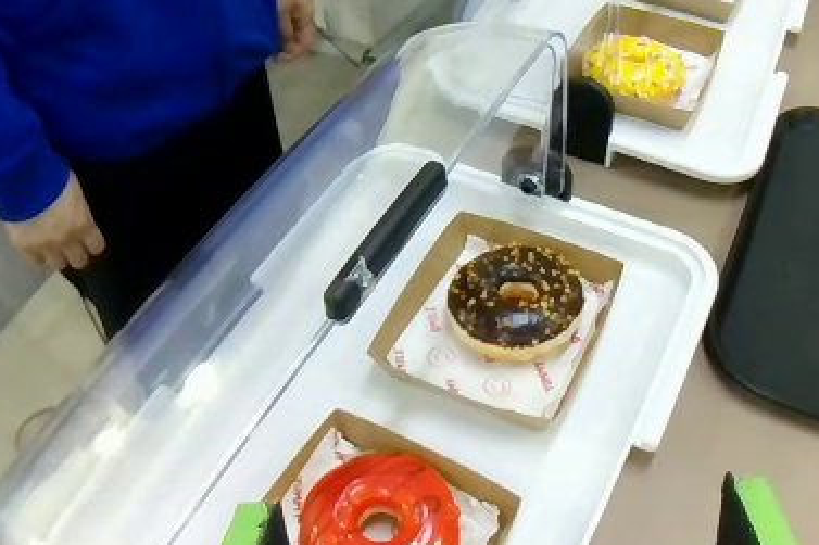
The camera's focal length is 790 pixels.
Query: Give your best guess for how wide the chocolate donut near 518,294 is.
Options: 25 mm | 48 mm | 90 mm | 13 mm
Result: 90 mm
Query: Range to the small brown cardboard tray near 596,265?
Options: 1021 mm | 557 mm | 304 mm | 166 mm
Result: 557 mm
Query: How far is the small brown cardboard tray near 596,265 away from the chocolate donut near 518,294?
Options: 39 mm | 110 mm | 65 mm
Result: 65 mm
